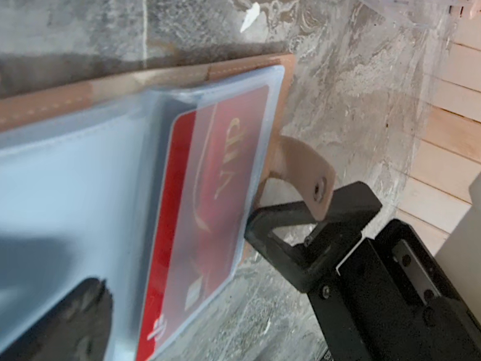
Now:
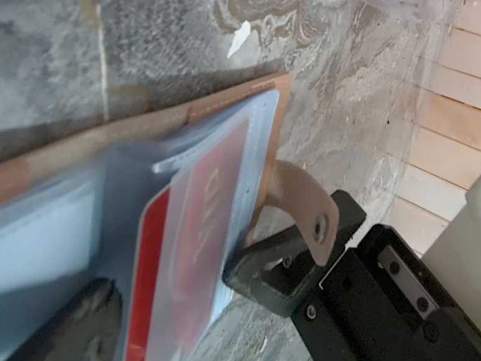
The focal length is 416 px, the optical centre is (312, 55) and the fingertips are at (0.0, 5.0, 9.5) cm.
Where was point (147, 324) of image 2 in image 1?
[170, 248]
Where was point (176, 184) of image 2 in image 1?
[200, 112]
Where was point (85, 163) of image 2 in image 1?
[129, 96]
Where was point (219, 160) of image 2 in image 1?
[238, 112]
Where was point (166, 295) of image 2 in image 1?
[191, 220]
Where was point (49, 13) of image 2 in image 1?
out of view
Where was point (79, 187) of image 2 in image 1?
[124, 114]
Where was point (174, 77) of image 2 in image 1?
[198, 41]
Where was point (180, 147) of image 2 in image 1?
[202, 89]
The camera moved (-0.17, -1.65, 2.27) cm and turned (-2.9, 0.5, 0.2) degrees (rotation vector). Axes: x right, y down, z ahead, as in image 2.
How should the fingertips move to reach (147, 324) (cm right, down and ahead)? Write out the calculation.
Match in image 1: (170, 248)
Lens distortion: small
With the camera's turn undone = (170, 248) rotated by (2.9, -0.5, -0.2) degrees = (170, 224)
Parallax in y = 224 - 324 = -100 px
Pixels from centre = 224 - 55 = 169 px
Depth = (focal length * move down - pixels from centre * move ahead) / parallax = (416 * (-1.65) - 169 * 2.27) / (-100) = (-686.4 - 383.63) / (-100) = -1070.03 / (-100) = 10.7 cm
Right of the camera ≈ -4.3 cm
Down from the camera ≈ 6.5 cm
Offset = (right, down, depth) - fingertips = (-4.3, 6.5, 10.7) - (0.0, 5.0, 9.5) = (-4.3, 1.5, 1.2) cm
Between the fingers? maybe
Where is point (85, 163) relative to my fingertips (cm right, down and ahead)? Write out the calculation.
Match in image 1: (129, 96)
Lens distortion: small
With the camera's turn undone = (129, 96) rotated by (2.9, -0.5, -0.2) degrees = (125, 76)
Parallax in y = 76 - 163 = -87 px
Pixels from centre = 76 - 55 = 21 px
Depth = (focal length * move down - pixels from centre * move ahead) / parallax = (416 * (-1.65) - 21 * 2.27) / (-87) = (-686.4 - 47.67) / (-87) = -734.07 / (-87) = 8.4 cm
Right of the camera ≈ -4.6 cm
Down from the camera ≈ 2.0 cm
Offset = (right, down, depth) - fingertips = (-4.6, 2.0, 8.4) - (0.0, 5.0, 9.5) = (-4.6, -3.0, -1.1) cm
Between the fingers? no
